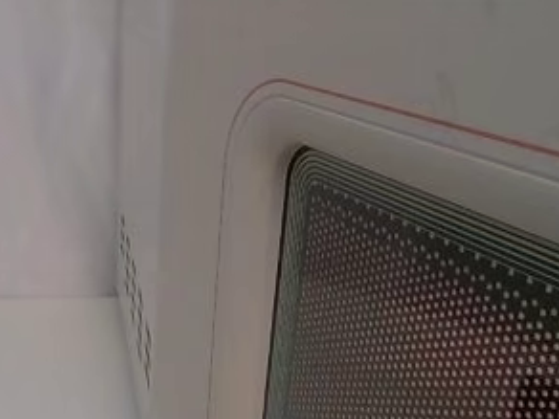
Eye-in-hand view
Depth of the spot at (20, 92) minus depth of the spot at (401, 307)? A rough figure will do. -> 333 mm
Which of the spot at (554, 10) and the spot at (20, 154) is at the greater distance from the camera? -> the spot at (20, 154)
Identify the one closer to the camera: the spot at (89, 148) or the spot at (447, 58). -> the spot at (447, 58)
How far back from the lens is the spot at (395, 98)? A rough figure will do. -> 161 mm
Can you measure the spot at (447, 58) to the spot at (89, 148)? A rough figure will do. -> 421 mm
